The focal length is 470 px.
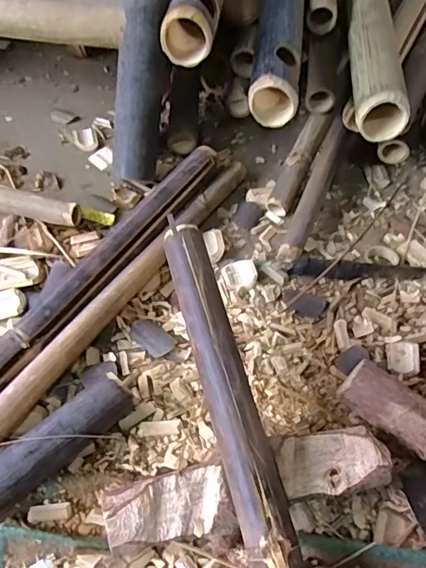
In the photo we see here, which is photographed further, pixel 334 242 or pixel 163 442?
pixel 334 242

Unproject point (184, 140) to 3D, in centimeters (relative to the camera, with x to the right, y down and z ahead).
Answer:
(-5.0, -24.8, 86.5)

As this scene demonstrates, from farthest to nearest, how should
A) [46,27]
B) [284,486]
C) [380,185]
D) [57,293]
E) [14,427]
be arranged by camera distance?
[380,185] → [46,27] → [57,293] → [14,427] → [284,486]

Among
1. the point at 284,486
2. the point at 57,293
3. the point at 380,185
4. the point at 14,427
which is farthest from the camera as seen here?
the point at 380,185

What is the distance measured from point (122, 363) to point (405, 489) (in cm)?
39.8

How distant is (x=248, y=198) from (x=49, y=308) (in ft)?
1.28

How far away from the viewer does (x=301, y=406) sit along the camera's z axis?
62.5 cm

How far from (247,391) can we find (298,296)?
0.23 m

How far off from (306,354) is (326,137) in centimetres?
39.4

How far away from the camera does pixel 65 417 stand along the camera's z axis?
0.55 meters

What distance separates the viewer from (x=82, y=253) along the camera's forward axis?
767 millimetres

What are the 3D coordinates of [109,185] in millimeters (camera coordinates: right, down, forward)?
(-180, -169, 859)

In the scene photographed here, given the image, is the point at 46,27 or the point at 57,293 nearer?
the point at 57,293

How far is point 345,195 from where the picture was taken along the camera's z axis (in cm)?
84.7

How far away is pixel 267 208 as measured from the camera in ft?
2.71

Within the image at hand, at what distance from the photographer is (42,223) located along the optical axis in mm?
804

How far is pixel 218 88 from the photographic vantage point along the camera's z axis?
1.00m

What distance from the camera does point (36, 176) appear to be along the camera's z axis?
0.88m

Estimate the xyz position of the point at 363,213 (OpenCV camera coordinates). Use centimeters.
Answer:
(26.0, -11.9, 82.7)

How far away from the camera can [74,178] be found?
2.852 feet

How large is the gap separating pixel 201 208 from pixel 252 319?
0.675ft

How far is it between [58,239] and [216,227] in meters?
0.26

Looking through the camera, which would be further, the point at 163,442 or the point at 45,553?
the point at 163,442
